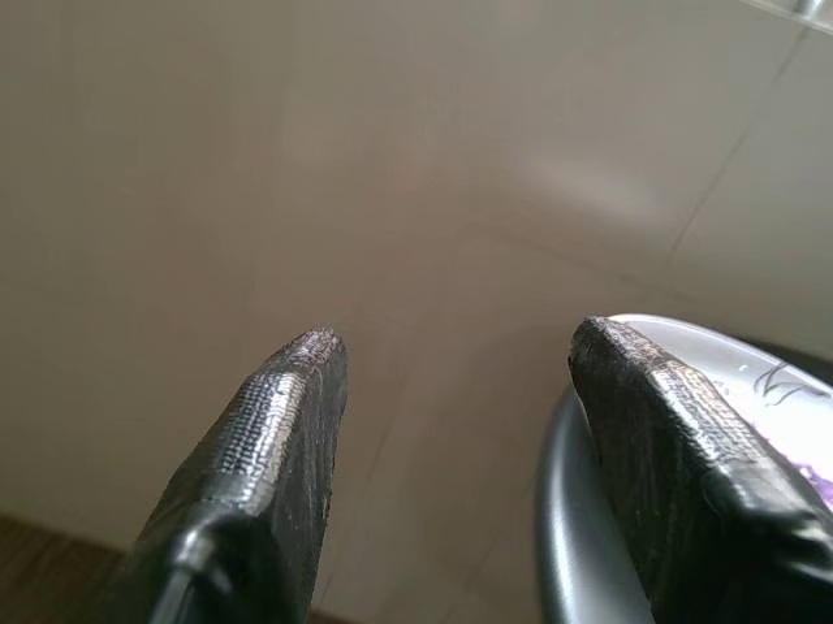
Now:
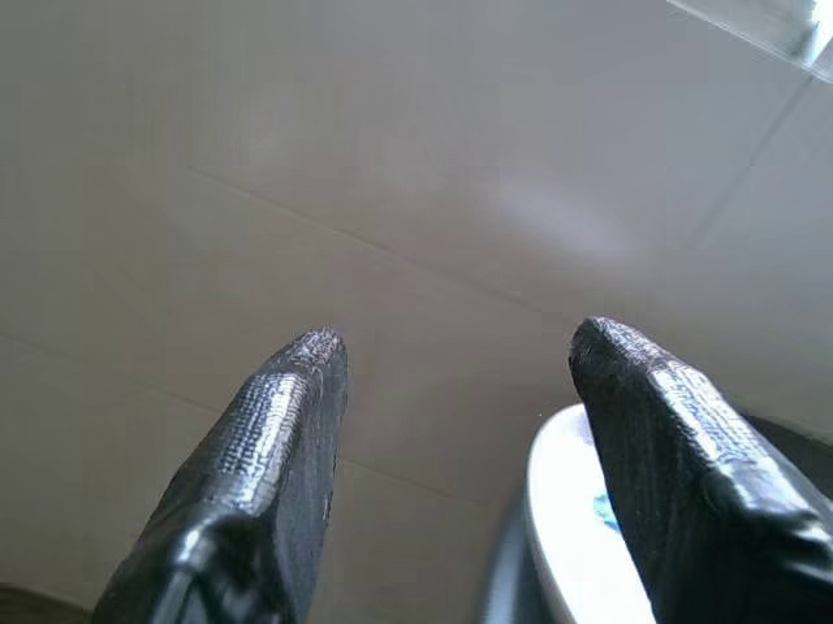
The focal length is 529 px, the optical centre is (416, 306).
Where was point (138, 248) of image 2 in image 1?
[190, 220]
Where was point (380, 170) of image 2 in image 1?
[402, 131]
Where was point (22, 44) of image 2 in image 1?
[84, 42]
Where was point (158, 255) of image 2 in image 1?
[207, 225]
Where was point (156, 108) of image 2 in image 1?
[199, 89]
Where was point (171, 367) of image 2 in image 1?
[224, 329]
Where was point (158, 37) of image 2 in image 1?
[197, 24]
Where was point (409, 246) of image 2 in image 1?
[432, 201]
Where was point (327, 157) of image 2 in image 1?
[353, 123]
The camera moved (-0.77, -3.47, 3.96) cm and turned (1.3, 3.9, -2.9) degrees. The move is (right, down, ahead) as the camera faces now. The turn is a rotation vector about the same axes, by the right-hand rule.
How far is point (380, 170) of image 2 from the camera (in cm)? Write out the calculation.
Same point in image 1: (402, 131)
Lens distortion: small
Without the rotation = (402, 131) rotated by (-1.3, -3.9, 2.9) degrees = (375, 142)
Parallax in y = 142 - 170 = -28 px
Pixels from centre = 142 - 306 = -164 px
Depth = (focal length * move down - pixels from centre * move ahead) / parallax = (529 * (-3.47) - (-164) * 3.96) / (-28) = (-1835.63 - (-649.44)) / (-28) = -1186.19 / (-28) = 42.4 cm
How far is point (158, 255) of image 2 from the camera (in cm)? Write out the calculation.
Same point in image 1: (207, 225)
Lens distortion: small
Without the rotation = (207, 225) rotated by (-1.3, -3.9, 2.9) degrees = (169, 223)
Parallax in y = 223 - 255 = -32 px
Pixels from centre = 223 - 306 = -83 px
Depth = (focal length * move down - pixels from centre * move ahead) / parallax = (529 * (-3.47) - (-83) * 3.96) / (-32) = (-1835.63 - (-328.68)) / (-32) = -1506.95 / (-32) = 47.1 cm
